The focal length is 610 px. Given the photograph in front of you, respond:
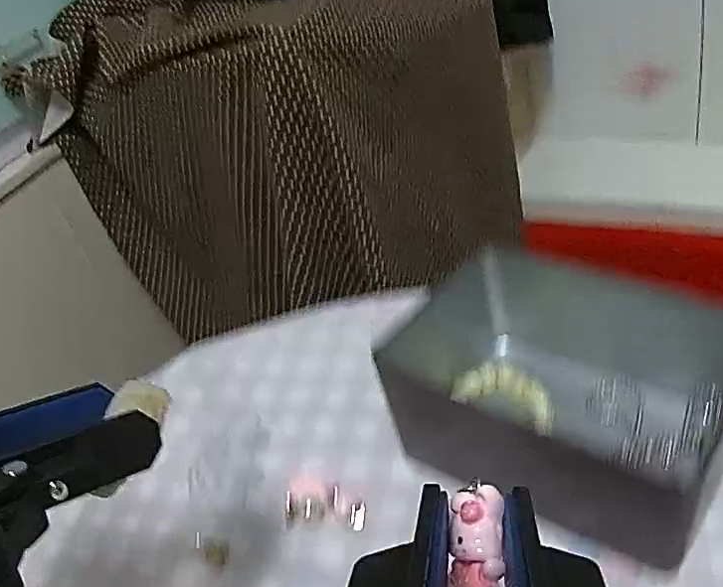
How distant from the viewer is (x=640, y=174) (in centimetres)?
109.7

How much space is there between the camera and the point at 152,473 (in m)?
0.330

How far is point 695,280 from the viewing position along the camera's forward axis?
991 millimetres

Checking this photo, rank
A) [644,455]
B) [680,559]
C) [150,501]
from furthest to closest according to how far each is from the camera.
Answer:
1. [150,501]
2. [644,455]
3. [680,559]

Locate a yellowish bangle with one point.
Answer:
[501, 390]

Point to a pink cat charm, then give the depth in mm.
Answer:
(474, 546), 120 mm

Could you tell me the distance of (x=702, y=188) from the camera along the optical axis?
1012 millimetres

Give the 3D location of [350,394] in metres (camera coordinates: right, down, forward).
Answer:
(-0.007, 0.056, 0.340)

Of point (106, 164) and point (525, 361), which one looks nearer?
point (525, 361)

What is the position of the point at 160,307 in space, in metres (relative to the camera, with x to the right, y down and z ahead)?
(-0.348, 0.018, 1.025)

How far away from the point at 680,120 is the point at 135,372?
3.913ft

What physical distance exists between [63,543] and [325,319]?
0.716 feet

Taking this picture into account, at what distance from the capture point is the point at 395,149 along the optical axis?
0.754 metres

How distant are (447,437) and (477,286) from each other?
85mm

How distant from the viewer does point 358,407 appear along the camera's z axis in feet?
1.088

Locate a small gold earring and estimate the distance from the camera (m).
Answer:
[214,551], 0.276 m

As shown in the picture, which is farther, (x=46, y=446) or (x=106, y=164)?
(x=106, y=164)

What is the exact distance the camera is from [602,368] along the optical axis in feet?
0.969

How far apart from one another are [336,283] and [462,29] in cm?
42.3

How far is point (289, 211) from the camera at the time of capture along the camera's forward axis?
0.704 meters
